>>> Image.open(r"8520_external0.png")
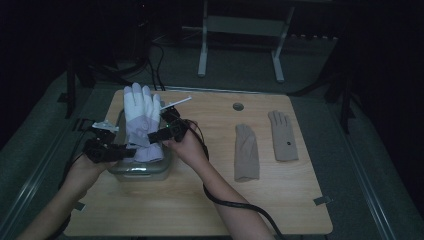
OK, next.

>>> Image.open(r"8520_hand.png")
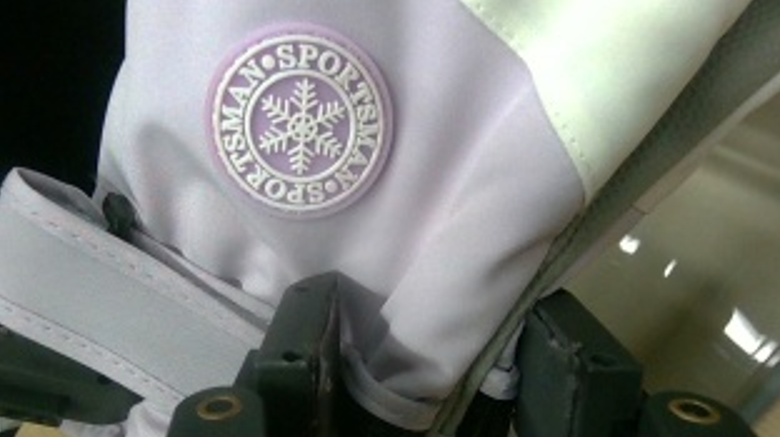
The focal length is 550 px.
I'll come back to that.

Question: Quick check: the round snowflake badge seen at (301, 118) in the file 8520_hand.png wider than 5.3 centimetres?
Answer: no

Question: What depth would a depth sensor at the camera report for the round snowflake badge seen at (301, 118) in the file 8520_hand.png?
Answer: 8.4 centimetres

